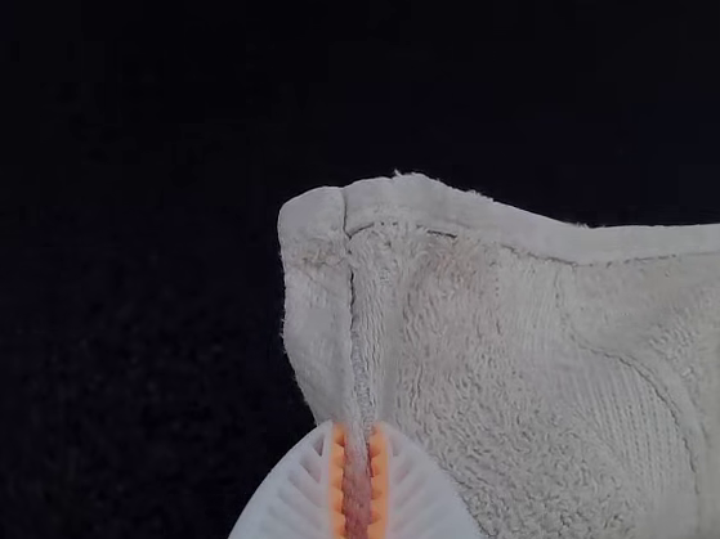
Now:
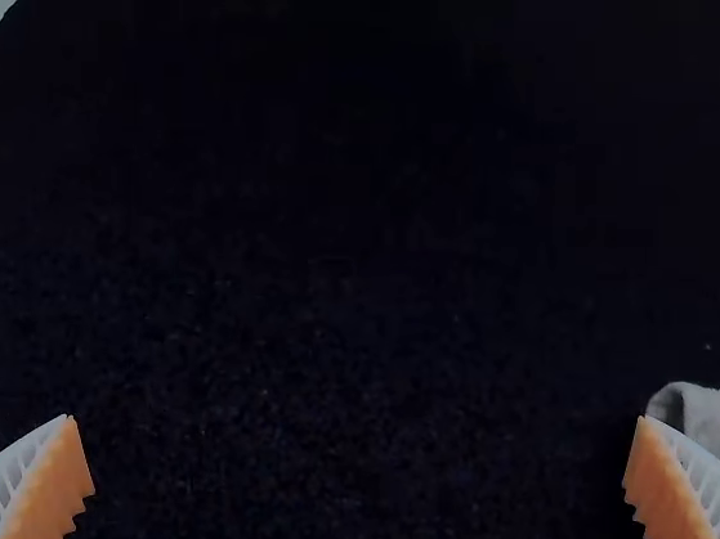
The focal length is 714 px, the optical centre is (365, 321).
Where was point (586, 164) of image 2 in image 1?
[164, 249]
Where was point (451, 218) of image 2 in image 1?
out of view
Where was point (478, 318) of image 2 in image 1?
out of view
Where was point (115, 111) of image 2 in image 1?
out of view
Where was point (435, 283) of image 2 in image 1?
out of view
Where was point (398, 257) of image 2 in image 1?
out of view
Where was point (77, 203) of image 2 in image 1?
out of view
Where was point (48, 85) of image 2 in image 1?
out of view
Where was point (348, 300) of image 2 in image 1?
out of view
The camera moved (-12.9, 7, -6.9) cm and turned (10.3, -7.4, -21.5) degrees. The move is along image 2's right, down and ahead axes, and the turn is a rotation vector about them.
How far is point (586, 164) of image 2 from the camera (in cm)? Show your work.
In image 1: (164, 249)
Lens distortion: too large to triangulate
Depth by eye ≈ 29.6 cm
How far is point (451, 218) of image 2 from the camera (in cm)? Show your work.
In image 1: out of view, so can't triangulate
Depth by eye ≈ 25.6 cm
